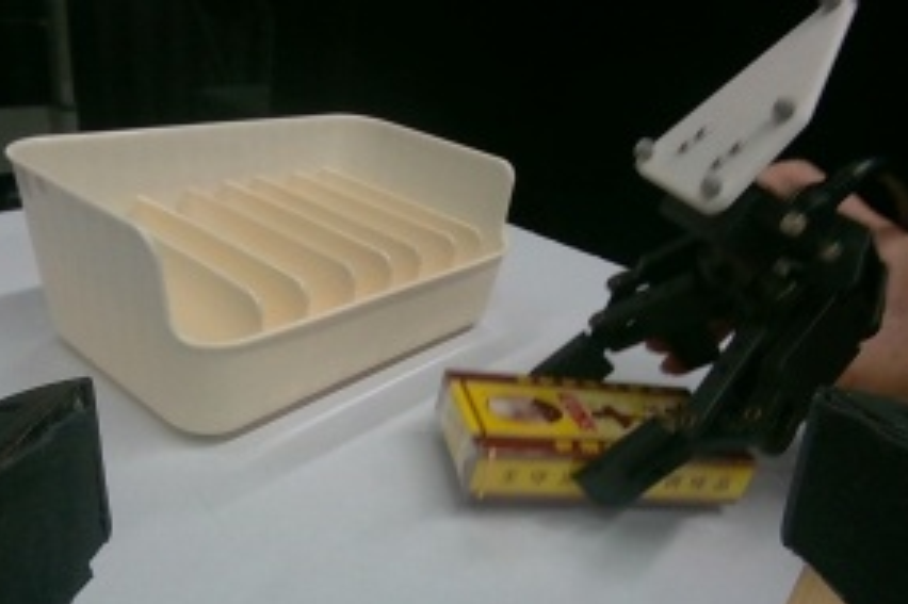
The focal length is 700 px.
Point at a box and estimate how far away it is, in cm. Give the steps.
Pixel: (219, 215)
Edge pixels: (47, 291), (500, 256)
Size in pixels = sqrt((500 - 47)**2 + (291 - 256)**2) = 454 px
Physical size ~ 22.5 cm
Distance from the camera = focal length * physical size / size in pixels = 700 * 22.5 / 454 = 34.7 cm
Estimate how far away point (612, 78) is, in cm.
109.6
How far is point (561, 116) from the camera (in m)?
1.17
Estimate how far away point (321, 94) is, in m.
1.50
